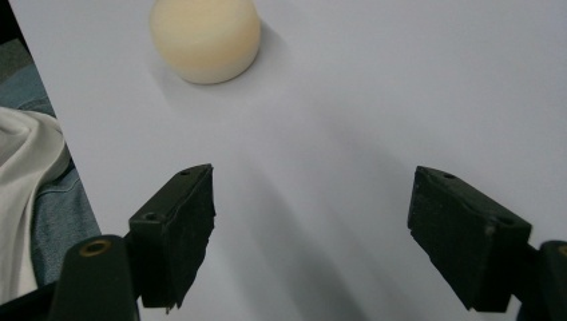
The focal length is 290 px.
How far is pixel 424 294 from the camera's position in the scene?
0.120m

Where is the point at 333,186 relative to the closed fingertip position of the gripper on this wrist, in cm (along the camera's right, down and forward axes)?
(1.7, 0.7, 3.4)

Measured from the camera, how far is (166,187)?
0.078 meters

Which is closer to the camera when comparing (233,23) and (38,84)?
(233,23)

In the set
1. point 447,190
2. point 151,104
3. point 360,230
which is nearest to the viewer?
point 447,190

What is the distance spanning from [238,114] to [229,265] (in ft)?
0.281

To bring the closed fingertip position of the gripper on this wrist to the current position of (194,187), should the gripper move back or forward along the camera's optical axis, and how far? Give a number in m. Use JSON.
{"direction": "back", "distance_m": 0.033}

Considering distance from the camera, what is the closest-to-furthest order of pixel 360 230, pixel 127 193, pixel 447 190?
1. pixel 447 190
2. pixel 360 230
3. pixel 127 193

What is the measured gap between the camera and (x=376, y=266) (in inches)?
5.02

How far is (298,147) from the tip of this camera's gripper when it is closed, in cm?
4.9

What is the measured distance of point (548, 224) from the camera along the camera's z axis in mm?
126

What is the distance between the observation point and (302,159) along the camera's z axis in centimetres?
15.5

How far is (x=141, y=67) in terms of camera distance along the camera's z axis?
203mm

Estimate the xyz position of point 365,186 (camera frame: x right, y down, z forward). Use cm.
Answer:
(4.1, 1.3, 14.4)

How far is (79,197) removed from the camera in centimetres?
26.2

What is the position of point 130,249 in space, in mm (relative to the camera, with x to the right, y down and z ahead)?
(-33, 19, 63)

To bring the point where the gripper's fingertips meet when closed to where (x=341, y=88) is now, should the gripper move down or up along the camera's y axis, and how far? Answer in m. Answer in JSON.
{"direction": "up", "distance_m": 0.049}

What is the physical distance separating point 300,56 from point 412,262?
5.33 inches

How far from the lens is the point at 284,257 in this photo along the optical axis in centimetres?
13.5

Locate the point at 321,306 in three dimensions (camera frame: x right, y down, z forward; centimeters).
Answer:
(1.6, 6.3, 12.4)

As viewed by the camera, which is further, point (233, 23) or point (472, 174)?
point (233, 23)

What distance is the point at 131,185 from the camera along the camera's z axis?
162mm

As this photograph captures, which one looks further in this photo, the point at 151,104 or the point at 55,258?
the point at 55,258

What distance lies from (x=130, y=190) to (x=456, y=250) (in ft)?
0.511

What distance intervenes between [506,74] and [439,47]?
3.9cm

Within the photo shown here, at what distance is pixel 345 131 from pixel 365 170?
0.025 m

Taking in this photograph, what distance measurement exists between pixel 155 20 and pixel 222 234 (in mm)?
129
